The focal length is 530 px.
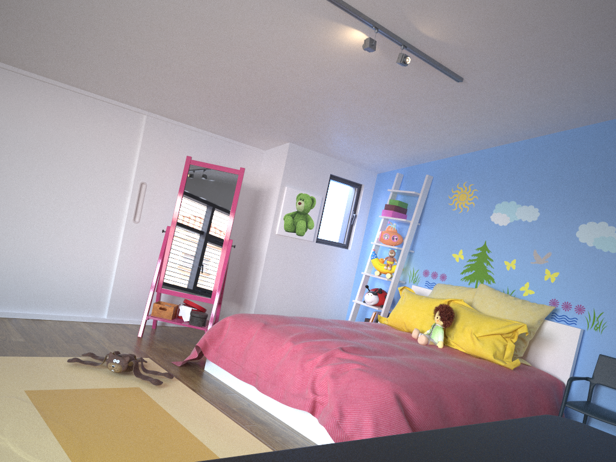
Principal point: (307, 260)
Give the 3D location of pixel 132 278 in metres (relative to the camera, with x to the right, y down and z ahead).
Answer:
(-1.47, 0.15, 4.48)

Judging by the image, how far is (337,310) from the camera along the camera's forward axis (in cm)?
558

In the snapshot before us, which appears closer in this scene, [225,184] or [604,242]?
[604,242]

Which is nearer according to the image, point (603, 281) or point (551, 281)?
point (603, 281)

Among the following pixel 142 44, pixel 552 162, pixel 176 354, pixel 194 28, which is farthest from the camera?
pixel 552 162

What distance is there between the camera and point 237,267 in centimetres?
513

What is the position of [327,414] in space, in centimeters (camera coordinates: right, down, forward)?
(9, 73, 254)

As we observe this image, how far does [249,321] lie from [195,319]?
873mm

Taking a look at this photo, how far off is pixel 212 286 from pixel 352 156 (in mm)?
1875

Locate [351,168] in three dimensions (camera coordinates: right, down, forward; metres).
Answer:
(0.43, -0.93, 5.36)

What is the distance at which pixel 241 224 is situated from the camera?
5074 millimetres

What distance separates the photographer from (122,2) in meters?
2.84

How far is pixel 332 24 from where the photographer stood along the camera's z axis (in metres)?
2.92

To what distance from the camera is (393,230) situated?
5095mm

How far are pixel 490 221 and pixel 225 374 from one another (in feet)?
8.54

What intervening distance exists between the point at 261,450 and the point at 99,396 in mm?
914

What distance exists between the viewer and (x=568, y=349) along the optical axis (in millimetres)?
3870

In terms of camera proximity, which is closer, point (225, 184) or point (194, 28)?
point (194, 28)

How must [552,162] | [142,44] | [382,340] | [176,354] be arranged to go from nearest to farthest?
[142,44]
[382,340]
[176,354]
[552,162]

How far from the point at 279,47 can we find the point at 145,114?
1.58m

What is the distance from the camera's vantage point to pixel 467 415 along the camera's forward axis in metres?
2.89

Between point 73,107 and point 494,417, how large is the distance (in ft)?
11.8

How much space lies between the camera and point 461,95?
12.1 ft
